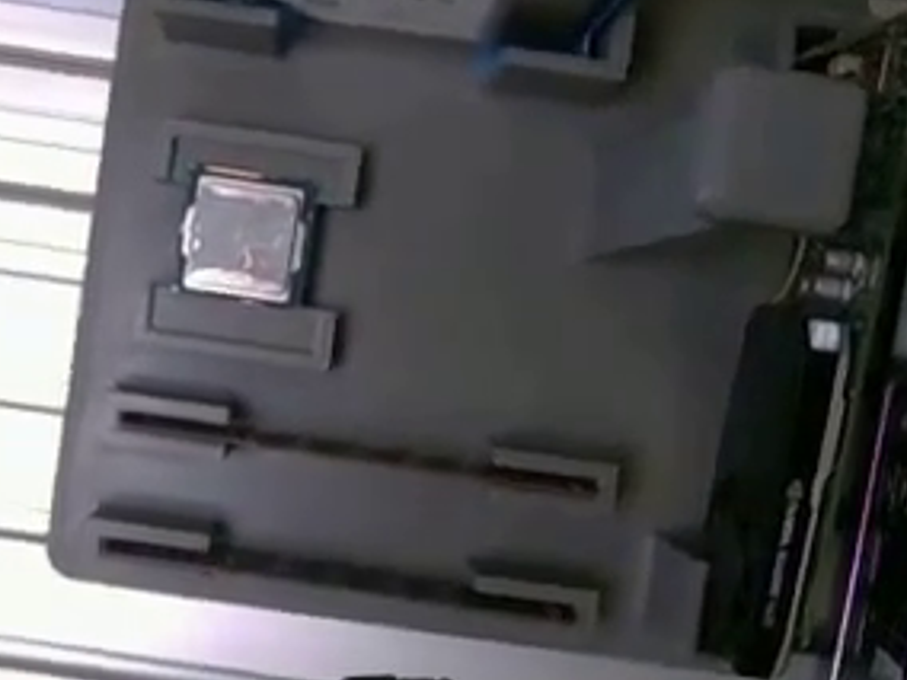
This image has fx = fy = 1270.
Input: Tapping the small square processor chip @ (x=247, y=231) on its left edge sends it which way, toward the centre or away from the centre of the image?
(A) away from the centre
(B) toward the centre
Output: (B)
Input: If I tell someone standing where the camera is to look left of the ram to find the dark expansion card @ (x=771, y=483), is that correct advice?
(A) yes
(B) no
Output: (B)
Input: Suppose the picture is spun 180°: on which side of the small square processor chip @ (x=247, y=231) does the dark expansion card @ (x=771, y=483) land, right or left?
(A) left
(B) right
Output: (A)
Input: In image coordinates where y increases downward, which object has the bigger y value: the small square processor chip @ (x=247, y=231) or the dark expansion card @ (x=771, y=483)?
(A) the small square processor chip
(B) the dark expansion card
Output: (B)
Input: If y grows downward from the top of the photo, does the dark expansion card @ (x=771, y=483) have a smaller y than the small square processor chip @ (x=247, y=231)?
(A) no
(B) yes
Output: (A)
